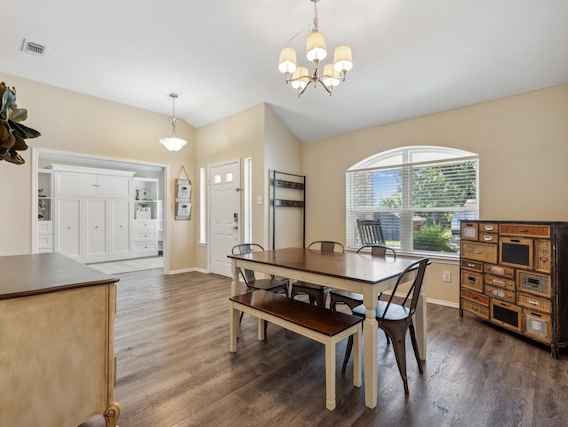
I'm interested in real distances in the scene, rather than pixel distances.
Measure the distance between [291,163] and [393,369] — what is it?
3.61 metres

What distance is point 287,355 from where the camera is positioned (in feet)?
7.91

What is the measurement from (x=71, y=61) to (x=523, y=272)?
18.1 feet

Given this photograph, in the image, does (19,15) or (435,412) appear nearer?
(435,412)

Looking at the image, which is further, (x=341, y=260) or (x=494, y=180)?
(x=494, y=180)

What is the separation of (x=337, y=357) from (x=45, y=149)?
4.76 meters

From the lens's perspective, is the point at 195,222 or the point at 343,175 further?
the point at 195,222

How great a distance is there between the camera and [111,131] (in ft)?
16.0

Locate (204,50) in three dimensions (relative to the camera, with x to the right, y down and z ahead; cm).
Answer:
(-91, -186, 336)

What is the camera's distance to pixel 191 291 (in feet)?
14.4

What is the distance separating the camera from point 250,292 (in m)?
2.73

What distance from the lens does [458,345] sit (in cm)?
255

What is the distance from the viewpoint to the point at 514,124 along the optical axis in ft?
10.4

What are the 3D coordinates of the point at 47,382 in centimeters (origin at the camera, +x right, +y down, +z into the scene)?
(-110, 79, 139)

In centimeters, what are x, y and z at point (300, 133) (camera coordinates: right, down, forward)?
(30, -138, 503)

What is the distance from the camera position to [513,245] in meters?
2.70

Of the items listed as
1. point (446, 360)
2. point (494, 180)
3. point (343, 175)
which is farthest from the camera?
point (343, 175)

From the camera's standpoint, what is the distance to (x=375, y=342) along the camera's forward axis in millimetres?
1781

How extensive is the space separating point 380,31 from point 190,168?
14.0 feet

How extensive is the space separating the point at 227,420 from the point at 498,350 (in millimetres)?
2303

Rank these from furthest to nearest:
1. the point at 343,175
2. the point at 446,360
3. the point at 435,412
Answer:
the point at 343,175 → the point at 446,360 → the point at 435,412

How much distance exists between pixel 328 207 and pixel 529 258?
2.83m

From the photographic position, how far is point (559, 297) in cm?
237
